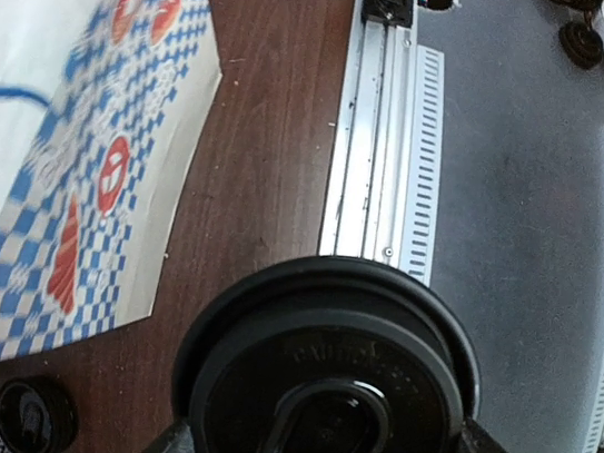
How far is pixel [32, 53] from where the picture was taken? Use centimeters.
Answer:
approximately 9 centimeters
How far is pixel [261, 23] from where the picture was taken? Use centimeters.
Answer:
approximately 42 centimeters
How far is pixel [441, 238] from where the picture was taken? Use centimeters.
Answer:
approximately 40 centimeters
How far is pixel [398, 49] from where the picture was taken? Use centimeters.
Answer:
approximately 44 centimeters
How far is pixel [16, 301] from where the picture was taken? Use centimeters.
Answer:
approximately 12 centimeters
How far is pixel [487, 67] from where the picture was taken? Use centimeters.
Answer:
approximately 45 centimeters
